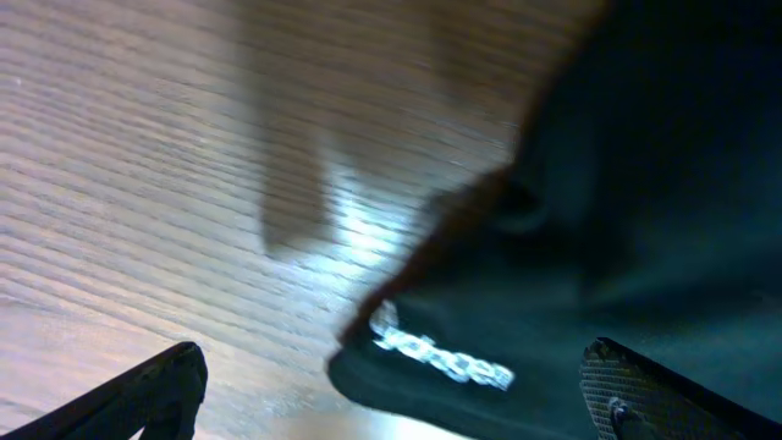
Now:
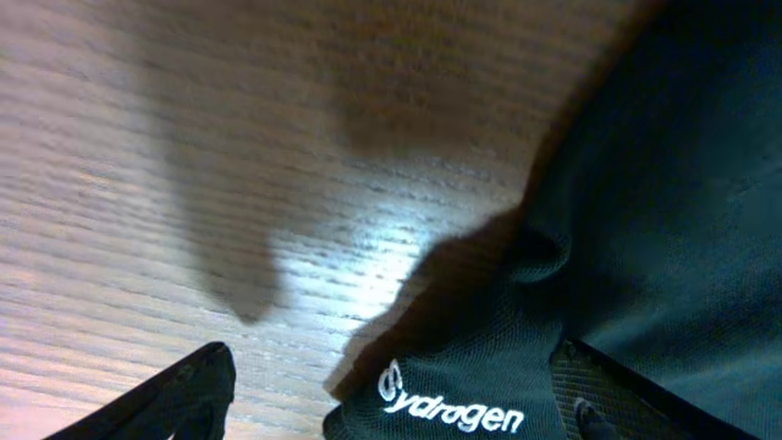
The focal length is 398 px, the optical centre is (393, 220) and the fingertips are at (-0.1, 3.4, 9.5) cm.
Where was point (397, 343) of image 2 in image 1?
[394, 290]
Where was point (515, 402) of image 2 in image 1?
[504, 357]
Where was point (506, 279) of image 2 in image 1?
[492, 229]
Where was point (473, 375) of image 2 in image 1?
[461, 322]
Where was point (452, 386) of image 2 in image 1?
[441, 330]
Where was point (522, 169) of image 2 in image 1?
[510, 129]
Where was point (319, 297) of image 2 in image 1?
[329, 242]
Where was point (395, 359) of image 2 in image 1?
[386, 298]
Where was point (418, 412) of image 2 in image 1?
[410, 353]
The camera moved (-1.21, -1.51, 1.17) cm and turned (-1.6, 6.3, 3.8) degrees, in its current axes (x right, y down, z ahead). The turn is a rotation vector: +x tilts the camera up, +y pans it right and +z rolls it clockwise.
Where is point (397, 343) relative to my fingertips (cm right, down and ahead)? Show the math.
Same point in image 1: (394, 290)
Lens distortion: small
Without the rotation = (394, 290) rotated by (1.6, -6.3, -3.8) degrees = (354, 280)
Disparity in y = 280 − 343 = -63 px
Pixels from centre = 280 − 220 = 60 px
Depth = (focal length × move down − pixels from centre × move ahead) / disparity = (398 × (-1.51) − 60 × 1.17) / (-63) = (-600.98 − 70.2) / (-63) = -671.18 / (-63) = 10.7 cm
Right of the camera = (x − centre x) × depth / focal length = (397 − 393) × 10.7 / 398 = 0.1 cm
Down from the camera = (y − centre y) × depth / focal length = (343 − 220) × 10.7 / 398 = 3.3 cm
Offset = (right, down, depth) − fingertips = (0.1, 3.3, 10.7) − (-0.1, 3.4, 9.5) = (0.2, -0.1, 1.2) cm
If I closed now, would that point be between the fingertips? maybe
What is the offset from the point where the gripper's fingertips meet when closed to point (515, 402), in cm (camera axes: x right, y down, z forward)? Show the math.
Same point in image 1: (504, 357)
Lens distortion: small
Without the rotation = (504, 357) rotated by (1.6, -6.3, -3.8) degrees = (465, 335)
Disparity in y = 335 − 402 = -67 px
Pixels from centre = 335 − 220 = 115 px
Depth = (focal length × move down − pixels from centre × move ahead) / disparity = (398 × (-1.51) − 115 × 1.17) / (-67) = (-600.98 − 134.55) / (-67) = -735.53 / (-67) = 11.0 cm
Right of the camera = (x − centre x) × depth / focal length = (515 − 393) × 11.0 / 398 = 3.4 cm
Down from the camera = (y − centre y) × depth / focal length = (402 − 220) × 11.0 / 398 = 5.0 cm
Offset = (right, down, depth) − fingertips = (3.4, 5.0, 11.0) − (-0.1, 3.4, 9.5) = (3.5, 1.6, 1.5) cm
If I closed now, would that point be between the fingertips? no
